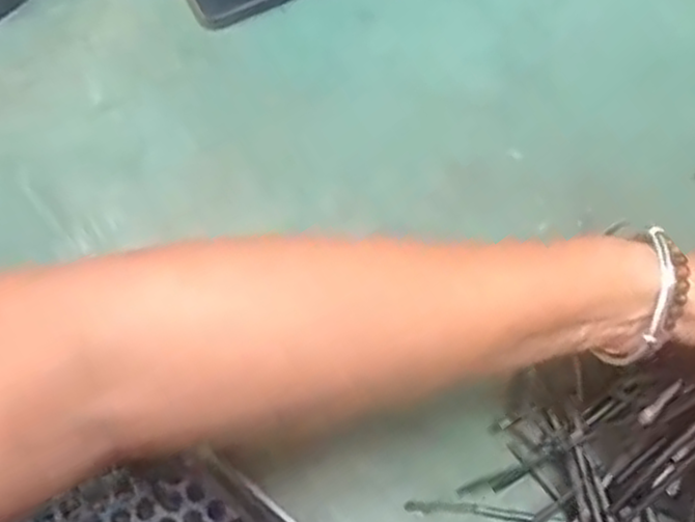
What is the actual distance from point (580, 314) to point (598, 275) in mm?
18

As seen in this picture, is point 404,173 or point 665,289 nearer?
point 665,289

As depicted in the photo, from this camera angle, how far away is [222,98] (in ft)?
1.540

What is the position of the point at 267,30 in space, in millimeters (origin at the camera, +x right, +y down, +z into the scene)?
(-51, -147, 483)

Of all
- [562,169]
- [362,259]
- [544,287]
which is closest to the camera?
[362,259]

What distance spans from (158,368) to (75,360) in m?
0.022

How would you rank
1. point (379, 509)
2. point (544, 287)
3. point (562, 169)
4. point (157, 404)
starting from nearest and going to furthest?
point (157, 404) < point (544, 287) < point (379, 509) < point (562, 169)

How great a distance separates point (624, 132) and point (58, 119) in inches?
13.65

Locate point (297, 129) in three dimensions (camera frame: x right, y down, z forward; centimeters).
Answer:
(-3.0, -8.1, 46.4)

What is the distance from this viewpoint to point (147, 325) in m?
0.226

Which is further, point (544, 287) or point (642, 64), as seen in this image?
point (642, 64)

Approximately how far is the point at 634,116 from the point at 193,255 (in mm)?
329

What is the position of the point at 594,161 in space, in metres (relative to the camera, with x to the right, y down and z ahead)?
(0.152, -0.061, 0.456)

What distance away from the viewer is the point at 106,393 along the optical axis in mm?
219

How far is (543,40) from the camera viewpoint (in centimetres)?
47.7

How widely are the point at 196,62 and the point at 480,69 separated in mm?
178

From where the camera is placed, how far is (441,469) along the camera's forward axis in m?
0.409

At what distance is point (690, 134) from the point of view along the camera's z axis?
461 millimetres

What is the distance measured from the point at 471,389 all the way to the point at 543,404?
0.129ft

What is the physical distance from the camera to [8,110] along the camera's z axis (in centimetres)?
47.9

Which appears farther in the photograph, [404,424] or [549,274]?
[404,424]

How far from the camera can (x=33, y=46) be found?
1.598ft

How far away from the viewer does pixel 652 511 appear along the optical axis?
393 mm
